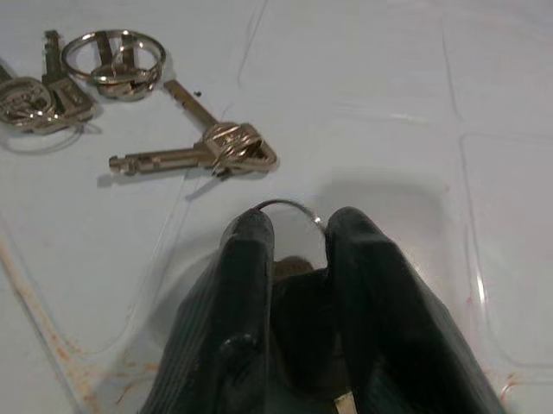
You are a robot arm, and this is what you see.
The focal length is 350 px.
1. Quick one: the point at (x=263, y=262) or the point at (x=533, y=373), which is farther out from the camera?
The point at (x=533, y=373) is further away.
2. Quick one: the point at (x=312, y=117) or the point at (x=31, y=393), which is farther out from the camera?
The point at (x=312, y=117) is further away.
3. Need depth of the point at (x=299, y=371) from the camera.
I'd estimate 9.3 centimeters.
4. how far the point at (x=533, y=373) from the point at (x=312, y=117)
12.1 centimeters or so.
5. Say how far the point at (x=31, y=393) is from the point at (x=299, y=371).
About 6.7 centimeters.
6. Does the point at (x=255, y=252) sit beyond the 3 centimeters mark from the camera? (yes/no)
yes
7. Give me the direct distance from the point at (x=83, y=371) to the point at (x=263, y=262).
About 5.9 centimeters apart.
